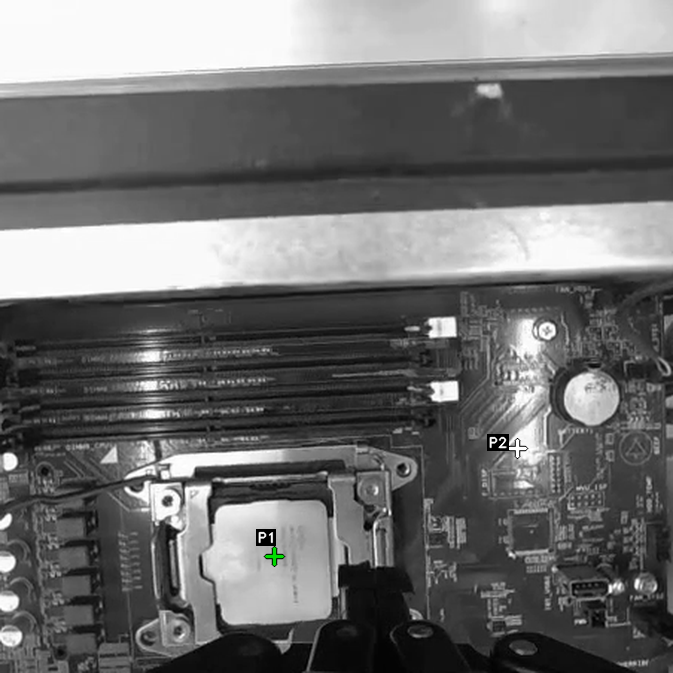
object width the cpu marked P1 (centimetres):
5
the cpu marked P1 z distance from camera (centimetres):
20
